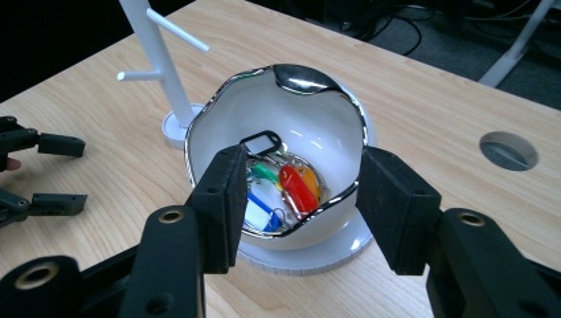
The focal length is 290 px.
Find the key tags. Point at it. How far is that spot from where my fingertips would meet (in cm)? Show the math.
Where the fingertips would meet: pixel (302, 175), depth ~ 11.2 cm
Key tags: pixel (256, 139), depth ~ 25.5 cm
Ahead = object depth - fingertip depth = 25.5 - 11.2 = 14.3 cm
Right of the fingertips ~ -3.0 cm
Down from the fingertips ~ -2.3 cm
Straight-line distance = sqrt(ahead**2 + right**2 + down**2) = sqrt(14.3**2 + (-3.0)**2 + (-2.3)**2) = 14.8 cm
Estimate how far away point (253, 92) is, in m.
0.23
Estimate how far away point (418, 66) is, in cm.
36.7
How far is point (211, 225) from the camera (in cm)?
7.6
